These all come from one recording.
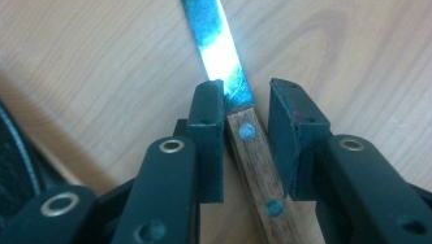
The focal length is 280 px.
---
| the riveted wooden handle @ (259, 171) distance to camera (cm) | 10.9 |
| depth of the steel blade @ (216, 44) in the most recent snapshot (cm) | 13.7 |
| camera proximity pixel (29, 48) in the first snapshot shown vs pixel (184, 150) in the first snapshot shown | pixel (184, 150) in the first snapshot shown |
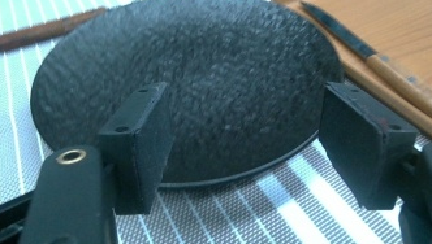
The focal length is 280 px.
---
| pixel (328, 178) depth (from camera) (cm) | 19.7 |
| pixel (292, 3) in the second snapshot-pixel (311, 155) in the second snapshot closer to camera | pixel (311, 155) in the second snapshot |
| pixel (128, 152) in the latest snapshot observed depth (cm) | 7.7 |
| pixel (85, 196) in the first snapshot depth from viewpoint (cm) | 6.5 |
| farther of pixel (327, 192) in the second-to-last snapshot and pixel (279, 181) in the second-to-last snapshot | pixel (279, 181) in the second-to-last snapshot |
